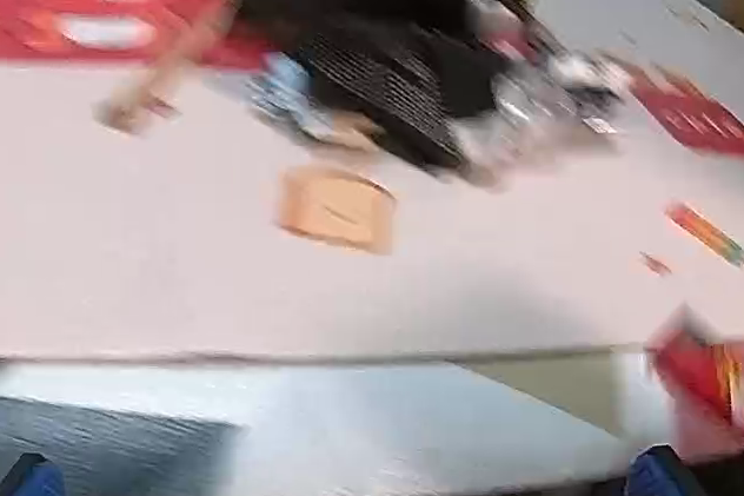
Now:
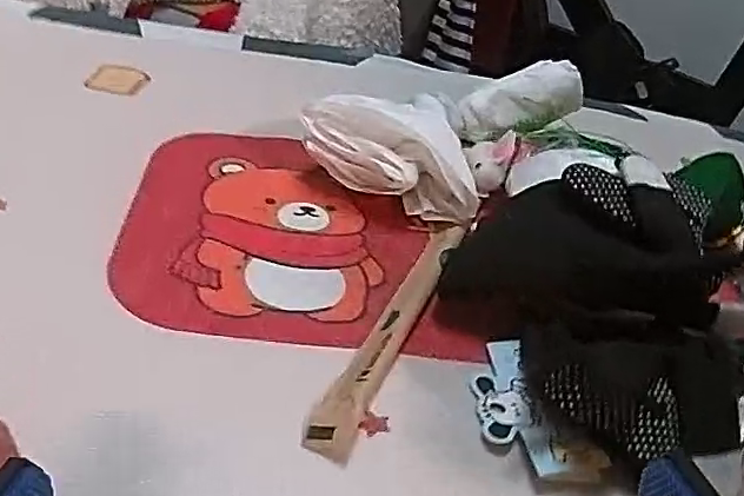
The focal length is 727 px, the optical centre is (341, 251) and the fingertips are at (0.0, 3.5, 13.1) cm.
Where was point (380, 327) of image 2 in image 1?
[177, 51]
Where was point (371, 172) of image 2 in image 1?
out of view
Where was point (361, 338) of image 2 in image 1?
[160, 59]
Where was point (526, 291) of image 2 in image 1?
[304, 17]
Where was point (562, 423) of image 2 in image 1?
[330, 100]
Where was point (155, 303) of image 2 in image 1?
out of view
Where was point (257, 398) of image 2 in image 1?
[64, 100]
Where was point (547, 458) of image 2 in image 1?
[316, 124]
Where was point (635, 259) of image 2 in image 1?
out of view
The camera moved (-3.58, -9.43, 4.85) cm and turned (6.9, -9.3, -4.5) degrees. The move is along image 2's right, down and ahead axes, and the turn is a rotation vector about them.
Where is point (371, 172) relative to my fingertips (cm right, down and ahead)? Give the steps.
Match in image 1: out of view, so can't triangulate
Depth by eye: about 37.8 cm
Right of the camera = (x - centre x) * depth / focal length = (371 - 341) * 37.8 / 727 = 1.6 cm
Down from the camera = (y - centre y) * depth / focal length = (172 - 251) * 37.8 / 727 = -4.1 cm
From the fingertips = (right, down, depth) - fingertips = (1.6, -4.1, 37.8) - (0.0, 3.5, 13.1) = (1.6, -7.6, 24.7) cm
Would closing now pinch that exact spot? no
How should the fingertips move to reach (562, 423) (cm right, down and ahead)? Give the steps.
Match in image 1: (330, 100)
Lens distortion: small
Corrected for the turn = (330, 100) rotated by (-6.9, 9.3, 4.5) degrees = (456, 193)
Shift in y = 193 - 423 = -230 px
Pixels from centre = 193 - 251 = -58 px
Depth = (focal length * move down - pixels from centre * move ahead) / shift = (727 * (-9.43) - (-58) * 4.85) / (-230) = (-6855.61 - (-281.3)) / (-230) = -6574.31 / (-230) = 28.6 cm
Right of the camera: about 9.2 cm
Down from the camera: about 7.1 cm
From the fingertips = (right, down, depth) - fingertips = (9.2, 7.1, 28.6) - (0.0, 3.5, 13.1) = (9.2, 3.6, 15.5) cm
Would closing now pinch that exact spot? no
